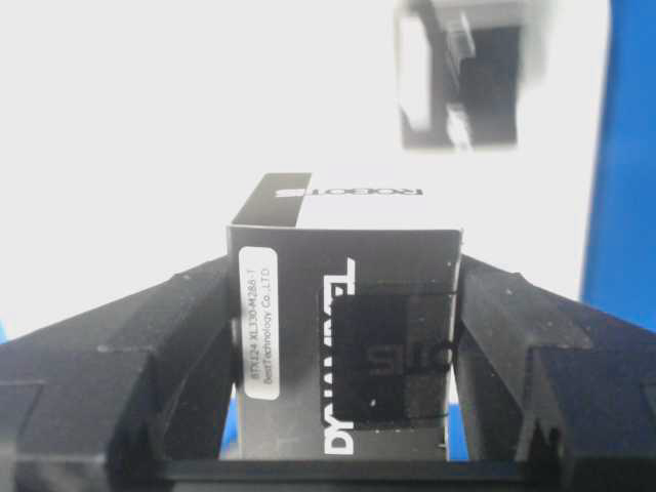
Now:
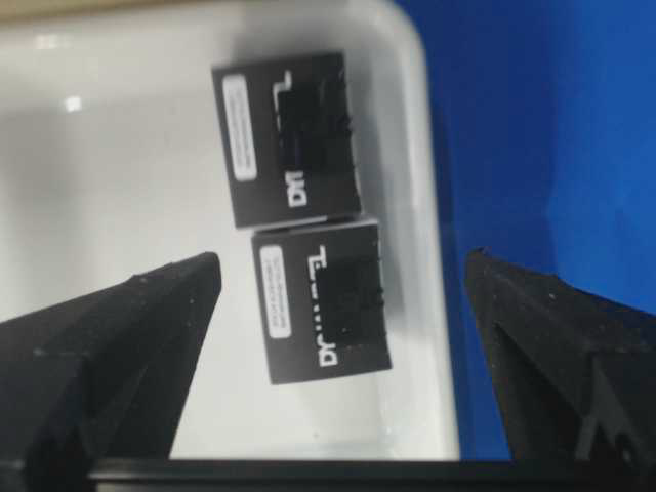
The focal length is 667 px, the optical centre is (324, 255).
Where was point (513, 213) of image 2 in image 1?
out of view
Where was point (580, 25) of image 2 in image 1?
out of view
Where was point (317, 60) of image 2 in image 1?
out of view
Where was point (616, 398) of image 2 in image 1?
on the gripper
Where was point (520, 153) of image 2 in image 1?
out of view
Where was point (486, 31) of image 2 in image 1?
out of view
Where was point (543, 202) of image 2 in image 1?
out of view
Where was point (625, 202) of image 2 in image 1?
out of view
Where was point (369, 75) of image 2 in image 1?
out of view
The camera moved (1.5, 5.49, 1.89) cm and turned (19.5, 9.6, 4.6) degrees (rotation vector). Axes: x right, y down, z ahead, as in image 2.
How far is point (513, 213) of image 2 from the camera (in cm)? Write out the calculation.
Match in image 1: out of view, so can't triangulate
Estimated depth ≈ 29.7 cm
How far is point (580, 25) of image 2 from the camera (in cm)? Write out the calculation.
Match in image 1: out of view, so can't triangulate
Estimated depth ≈ 28.3 cm
